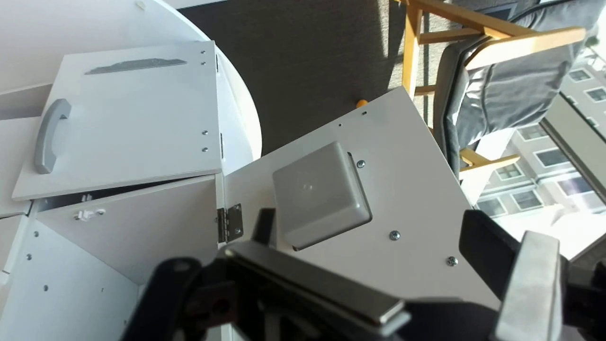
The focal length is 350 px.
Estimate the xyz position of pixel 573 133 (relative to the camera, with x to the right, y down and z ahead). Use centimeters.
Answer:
(177.4, -25.3, 229.5)

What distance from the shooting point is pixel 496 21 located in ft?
3.804

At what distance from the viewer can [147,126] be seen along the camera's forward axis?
49.1 centimetres

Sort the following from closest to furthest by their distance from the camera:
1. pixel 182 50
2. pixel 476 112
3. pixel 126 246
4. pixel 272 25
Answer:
pixel 126 246, pixel 182 50, pixel 272 25, pixel 476 112

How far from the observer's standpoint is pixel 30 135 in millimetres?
515

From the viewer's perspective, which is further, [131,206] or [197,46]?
[197,46]

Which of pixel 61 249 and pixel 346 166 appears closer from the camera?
pixel 346 166

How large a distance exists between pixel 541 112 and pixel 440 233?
192.0cm

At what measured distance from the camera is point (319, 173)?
0.342 meters

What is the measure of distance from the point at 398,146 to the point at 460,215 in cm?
9.4

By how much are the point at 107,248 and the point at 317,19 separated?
1.333 m

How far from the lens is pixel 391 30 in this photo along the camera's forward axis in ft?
5.431

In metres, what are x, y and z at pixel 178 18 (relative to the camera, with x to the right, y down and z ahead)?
(-0.237, -0.289, 0.651)

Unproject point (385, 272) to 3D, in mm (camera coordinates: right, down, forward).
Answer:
(69, 86, 297)

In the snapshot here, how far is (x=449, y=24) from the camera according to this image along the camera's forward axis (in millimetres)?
1710

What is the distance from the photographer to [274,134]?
2.110 metres

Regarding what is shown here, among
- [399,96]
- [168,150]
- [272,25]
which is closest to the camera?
[399,96]

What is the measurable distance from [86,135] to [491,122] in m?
1.892

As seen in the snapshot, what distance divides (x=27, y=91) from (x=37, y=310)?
417 millimetres

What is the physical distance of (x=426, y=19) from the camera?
1.667m

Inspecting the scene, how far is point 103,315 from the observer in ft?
1.785

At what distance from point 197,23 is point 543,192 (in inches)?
134.50

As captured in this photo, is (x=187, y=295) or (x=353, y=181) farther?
(x=353, y=181)
